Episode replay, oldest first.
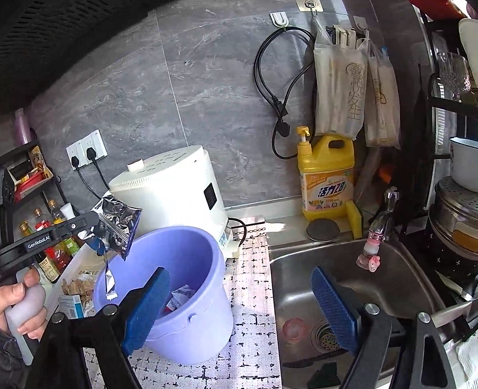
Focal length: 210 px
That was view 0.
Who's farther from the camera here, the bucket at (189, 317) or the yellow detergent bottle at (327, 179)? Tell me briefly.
The yellow detergent bottle, I'd say.
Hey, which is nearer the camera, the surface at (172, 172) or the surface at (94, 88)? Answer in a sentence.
I'd say the surface at (172, 172).
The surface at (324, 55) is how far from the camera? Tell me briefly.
34.9 cm, roughly.
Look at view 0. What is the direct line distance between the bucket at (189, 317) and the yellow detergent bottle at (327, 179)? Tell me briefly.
About 41.1 cm, straight-line.
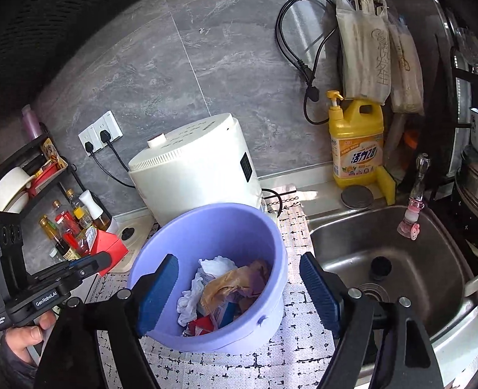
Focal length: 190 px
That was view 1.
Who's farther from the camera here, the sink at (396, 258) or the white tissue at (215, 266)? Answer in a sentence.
It would be the sink.
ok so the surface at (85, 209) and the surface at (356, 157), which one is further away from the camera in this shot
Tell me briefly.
the surface at (85, 209)
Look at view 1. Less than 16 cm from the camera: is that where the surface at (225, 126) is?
No
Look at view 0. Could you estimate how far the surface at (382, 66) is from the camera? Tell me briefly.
31.9 cm or so.
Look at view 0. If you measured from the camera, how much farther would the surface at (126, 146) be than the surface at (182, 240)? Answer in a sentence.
My estimate is 19.7 cm.
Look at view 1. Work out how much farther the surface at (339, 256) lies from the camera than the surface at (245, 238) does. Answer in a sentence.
My estimate is 15.7 cm.
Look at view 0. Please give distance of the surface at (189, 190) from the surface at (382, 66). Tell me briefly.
~50.7 cm
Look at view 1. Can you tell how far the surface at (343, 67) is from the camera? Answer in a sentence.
That's 31.6 cm.
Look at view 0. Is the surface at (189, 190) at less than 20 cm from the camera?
No
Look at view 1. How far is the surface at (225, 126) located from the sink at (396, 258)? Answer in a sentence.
My estimate is 51.4 cm.
